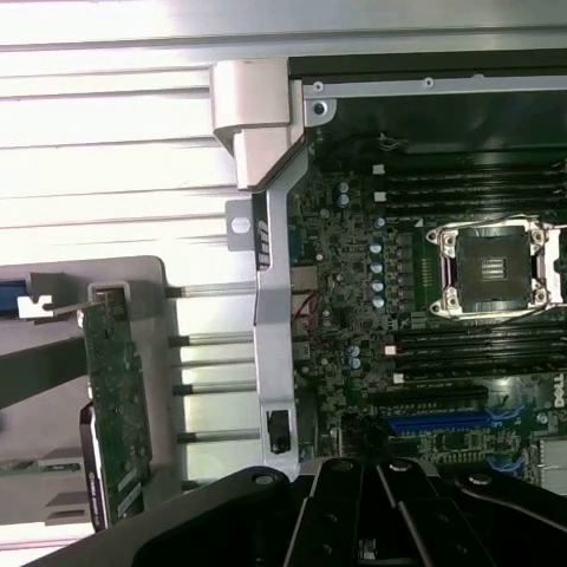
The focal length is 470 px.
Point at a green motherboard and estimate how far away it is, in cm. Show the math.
Pixel: (545, 395)
Opposite edges: (477, 154), (480, 462)
Size in pixels = √((480 - 477)² + (462 - 154)²) = 308 px
Actual size ≈ 24.2 cm
Depth = focal length · actual size / size in pixels = 470 · 24.2 / 308 = 36.9 cm
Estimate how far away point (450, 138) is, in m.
0.325
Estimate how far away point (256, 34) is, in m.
0.369
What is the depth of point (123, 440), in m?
0.320
